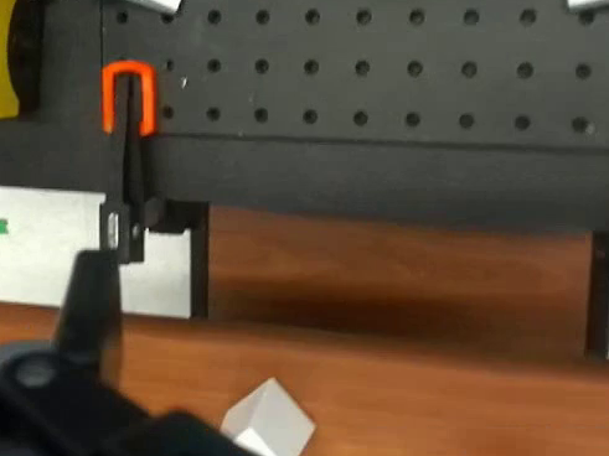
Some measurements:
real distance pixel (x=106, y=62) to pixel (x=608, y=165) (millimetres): 250
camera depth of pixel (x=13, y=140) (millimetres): 499
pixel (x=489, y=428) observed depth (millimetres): 491
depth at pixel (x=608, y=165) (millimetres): 424
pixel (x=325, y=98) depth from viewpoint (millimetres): 441
